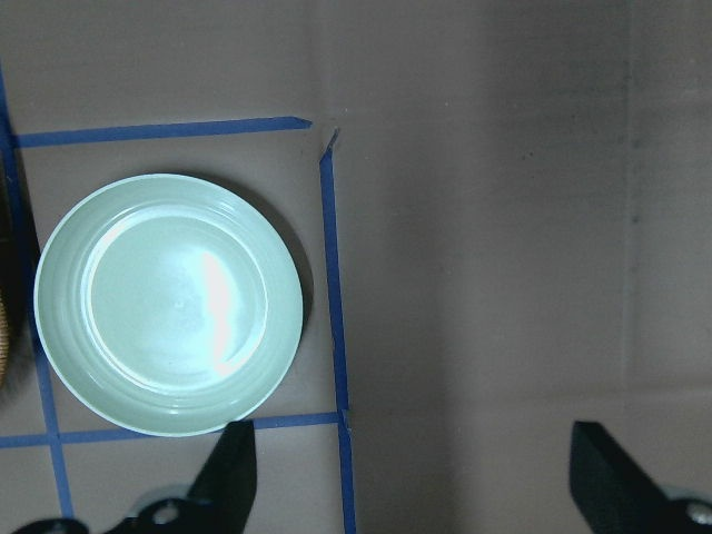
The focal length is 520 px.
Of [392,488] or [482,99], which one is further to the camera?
[392,488]

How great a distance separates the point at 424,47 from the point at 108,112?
0.798 ft

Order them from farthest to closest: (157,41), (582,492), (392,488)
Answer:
(392,488)
(157,41)
(582,492)

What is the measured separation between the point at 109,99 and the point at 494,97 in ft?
0.956

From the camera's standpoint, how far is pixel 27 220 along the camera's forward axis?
402mm

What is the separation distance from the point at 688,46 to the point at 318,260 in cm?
33.2

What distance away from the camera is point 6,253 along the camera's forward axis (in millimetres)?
405

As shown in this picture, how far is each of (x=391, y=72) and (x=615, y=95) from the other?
0.577 ft

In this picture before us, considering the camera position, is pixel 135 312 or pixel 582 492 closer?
pixel 582 492

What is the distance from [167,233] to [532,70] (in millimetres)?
307

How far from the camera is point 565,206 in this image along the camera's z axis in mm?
416

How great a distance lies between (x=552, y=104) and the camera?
1.320 ft

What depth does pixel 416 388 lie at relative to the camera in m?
0.436

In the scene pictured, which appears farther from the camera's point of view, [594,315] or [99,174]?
[594,315]

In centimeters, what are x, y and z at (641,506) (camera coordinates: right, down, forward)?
(5.6, 4.9, 10.6)

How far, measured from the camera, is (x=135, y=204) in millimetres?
390

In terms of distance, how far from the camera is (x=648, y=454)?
17.92 inches

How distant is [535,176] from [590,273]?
0.303 feet

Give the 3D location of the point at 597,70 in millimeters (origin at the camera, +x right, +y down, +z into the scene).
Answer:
(179, -151, 400)

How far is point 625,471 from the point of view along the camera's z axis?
0.114 m

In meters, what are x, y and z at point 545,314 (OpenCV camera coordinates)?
(0.149, 0.039, 0.429)

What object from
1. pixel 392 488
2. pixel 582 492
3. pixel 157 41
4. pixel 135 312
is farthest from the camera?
pixel 392 488

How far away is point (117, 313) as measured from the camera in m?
0.408
